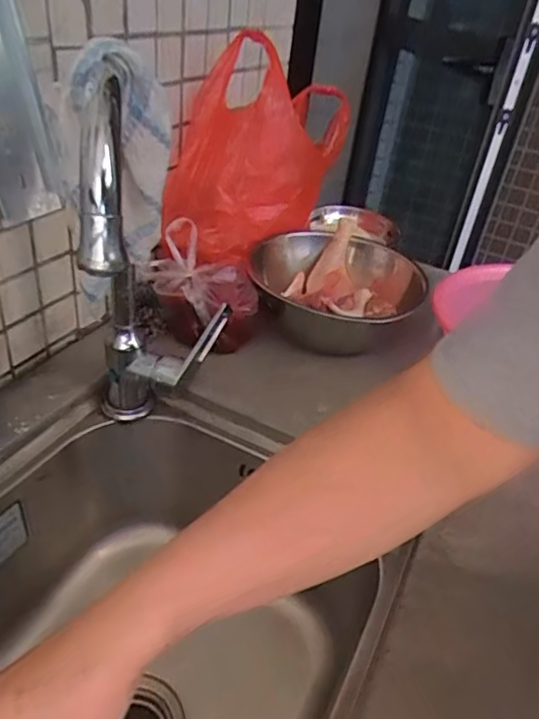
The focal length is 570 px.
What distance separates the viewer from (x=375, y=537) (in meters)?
0.32

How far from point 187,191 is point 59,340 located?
0.23m

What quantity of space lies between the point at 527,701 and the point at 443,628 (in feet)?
0.22

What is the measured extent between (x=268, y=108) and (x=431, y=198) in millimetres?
1296

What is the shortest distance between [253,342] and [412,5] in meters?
1.34

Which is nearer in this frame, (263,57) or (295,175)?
(295,175)

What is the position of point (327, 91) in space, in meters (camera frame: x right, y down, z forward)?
(0.094, -0.430, 0.910)

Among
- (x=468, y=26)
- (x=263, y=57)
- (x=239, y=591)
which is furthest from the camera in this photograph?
(x=468, y=26)

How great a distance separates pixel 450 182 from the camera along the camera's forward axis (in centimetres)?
179.3

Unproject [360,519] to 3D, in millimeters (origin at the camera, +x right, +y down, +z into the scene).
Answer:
(50, 87, 309)

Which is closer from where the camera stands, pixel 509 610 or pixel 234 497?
pixel 234 497

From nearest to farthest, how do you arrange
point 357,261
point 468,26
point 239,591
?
point 239,591
point 357,261
point 468,26

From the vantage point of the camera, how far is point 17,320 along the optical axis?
589 mm

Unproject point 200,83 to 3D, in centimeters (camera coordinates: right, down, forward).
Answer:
(-9.1, -36.5, 74.9)

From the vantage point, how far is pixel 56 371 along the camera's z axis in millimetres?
636

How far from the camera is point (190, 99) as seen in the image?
73.8 cm

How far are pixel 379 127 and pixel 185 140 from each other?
1.21m

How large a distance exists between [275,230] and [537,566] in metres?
0.51

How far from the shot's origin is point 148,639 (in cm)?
26.3

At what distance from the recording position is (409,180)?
1.85 metres

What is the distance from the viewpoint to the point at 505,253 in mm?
1750

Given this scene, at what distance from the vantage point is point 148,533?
688mm

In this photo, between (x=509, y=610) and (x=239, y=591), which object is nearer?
(x=239, y=591)
